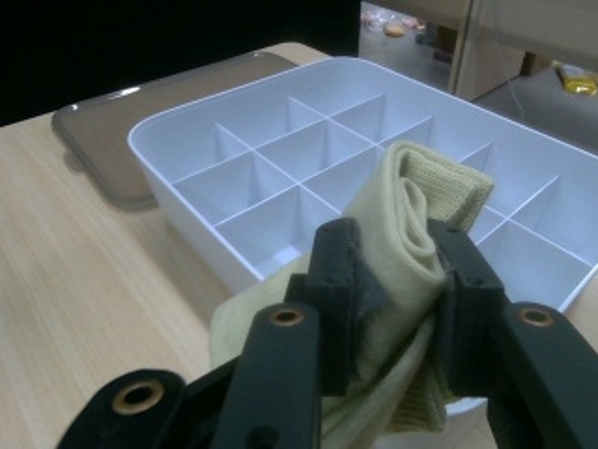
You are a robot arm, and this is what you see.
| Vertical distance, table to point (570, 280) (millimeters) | 35 |
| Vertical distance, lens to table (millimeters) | 240 |
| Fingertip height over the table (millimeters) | 157 |
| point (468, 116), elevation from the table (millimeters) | 63 |
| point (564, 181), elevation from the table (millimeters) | 49 |
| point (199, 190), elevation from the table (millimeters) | 42 |
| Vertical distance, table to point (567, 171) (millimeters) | 56 |
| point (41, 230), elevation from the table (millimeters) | 0 |
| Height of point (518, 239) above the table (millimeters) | 42 |
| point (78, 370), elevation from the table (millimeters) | 0 |
